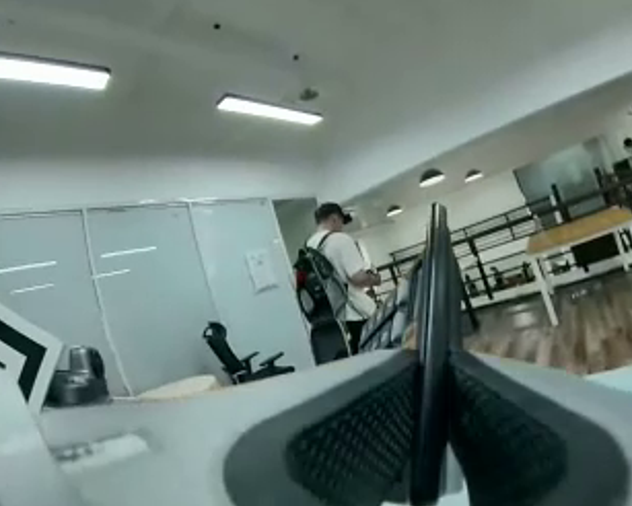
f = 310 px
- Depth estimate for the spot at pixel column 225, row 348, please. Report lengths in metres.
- Approximately 2.96 meters
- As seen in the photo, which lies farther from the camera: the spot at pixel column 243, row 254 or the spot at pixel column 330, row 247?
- The spot at pixel column 243, row 254
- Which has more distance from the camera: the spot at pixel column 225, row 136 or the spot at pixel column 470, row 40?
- The spot at pixel column 225, row 136
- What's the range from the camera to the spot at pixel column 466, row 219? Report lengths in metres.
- Approximately 6.15 meters
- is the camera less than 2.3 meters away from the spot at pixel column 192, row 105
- No
